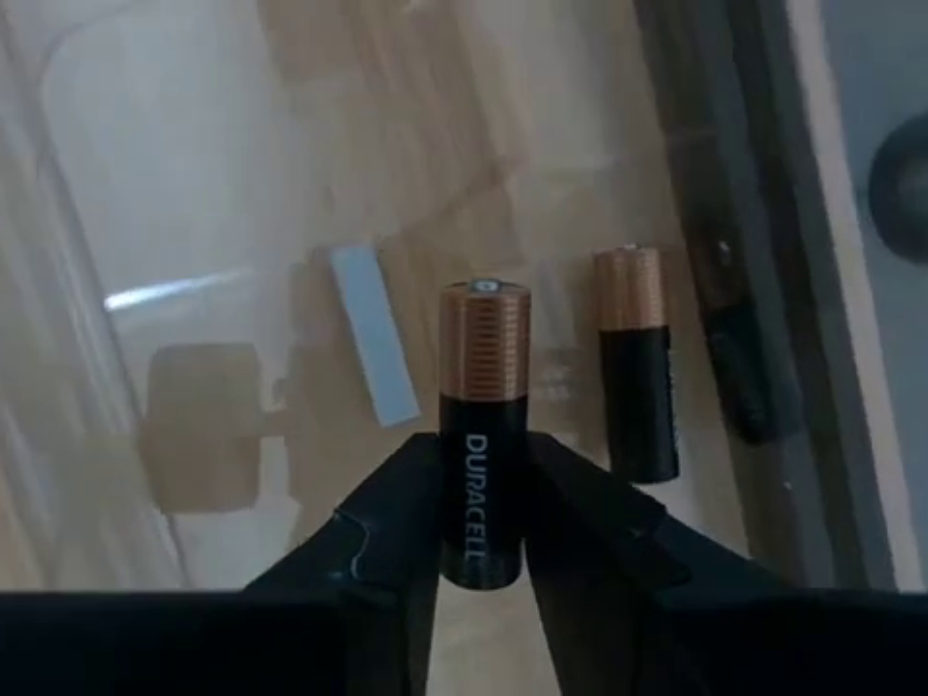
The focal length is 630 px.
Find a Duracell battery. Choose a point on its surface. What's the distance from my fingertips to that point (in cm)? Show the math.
Where the fingertips would meet: at (474, 459), depth ≈ 10.9 cm
Duracell battery: at (488, 306), depth ≈ 9.3 cm
Ahead = object depth − fingertip depth = 9.3 − 10.9 = -1.6 cm
Right of the fingertips ≈ 0.0 cm
Down from the fingertips ≈ -2.5 cm
Distance = √(ahead² + right² + down²) = √((-1.6)² + 0.0² + (-2.5)²) = 3.0 cm
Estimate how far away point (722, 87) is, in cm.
13.3
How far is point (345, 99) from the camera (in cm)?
13.5
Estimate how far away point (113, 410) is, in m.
0.137
